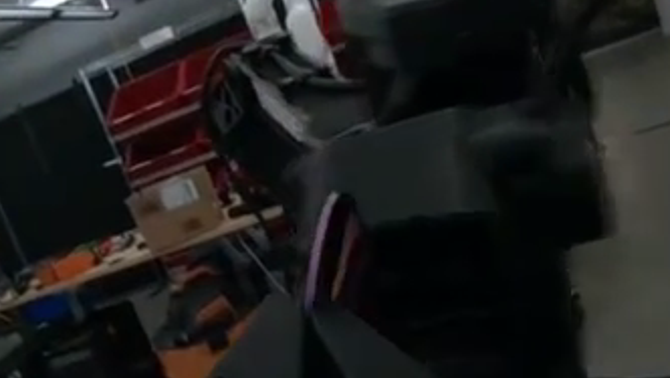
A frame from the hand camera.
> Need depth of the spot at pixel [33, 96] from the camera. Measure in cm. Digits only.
475.6
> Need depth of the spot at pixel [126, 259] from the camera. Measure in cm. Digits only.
267.7
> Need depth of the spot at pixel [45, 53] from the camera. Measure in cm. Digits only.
476.4
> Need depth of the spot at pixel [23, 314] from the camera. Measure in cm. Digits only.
312.2
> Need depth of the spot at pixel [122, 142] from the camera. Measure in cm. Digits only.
371.7
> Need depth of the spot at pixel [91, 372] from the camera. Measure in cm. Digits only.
259.8
